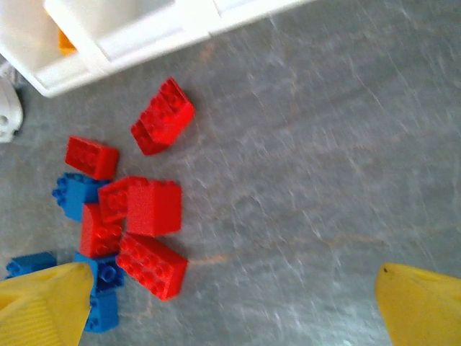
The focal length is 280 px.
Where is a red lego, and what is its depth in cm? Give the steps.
Location: (154, 202)
Endpoints: (154, 180), (154, 236)
Size in the image = 236 − 180 = 56 px
Real size ≈ 4.3 cm
Depth = focal length × real size ÷ size in the image = 280 × 4.3 ÷ 56 = 21.5 cm
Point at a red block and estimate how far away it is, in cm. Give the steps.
Location: (148, 261)
Endpoints: (121, 245), (180, 284)
Size in the image = √((180 − 121)² + (284 − 245)²) = 71 px
Real size ≈ 6.3 cm
Depth = focal length × real size ÷ size in the image = 280 × 6.3 ÷ 71 = 24.8 cm
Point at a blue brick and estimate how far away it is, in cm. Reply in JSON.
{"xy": [75, 190], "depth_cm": 27.6}
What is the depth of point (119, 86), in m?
0.298
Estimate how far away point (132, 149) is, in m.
0.281
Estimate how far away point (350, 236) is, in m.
0.168
